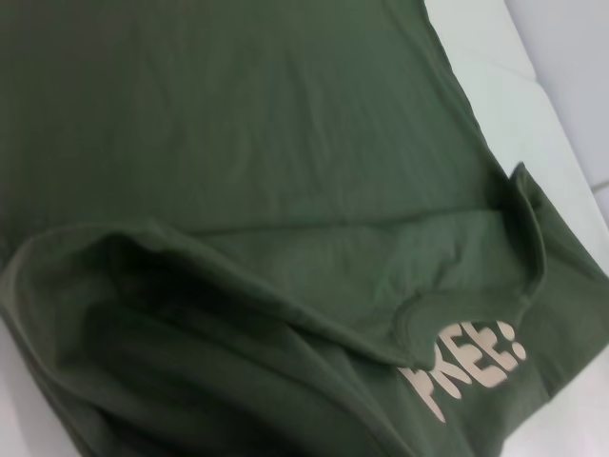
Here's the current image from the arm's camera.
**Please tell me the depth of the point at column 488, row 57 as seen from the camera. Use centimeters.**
71.6

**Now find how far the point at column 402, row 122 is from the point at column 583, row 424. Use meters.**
0.305

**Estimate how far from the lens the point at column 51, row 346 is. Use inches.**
8.0

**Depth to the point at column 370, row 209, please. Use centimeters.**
39.3

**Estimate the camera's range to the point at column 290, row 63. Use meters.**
0.393

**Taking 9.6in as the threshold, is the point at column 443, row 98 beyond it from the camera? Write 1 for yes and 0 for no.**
1

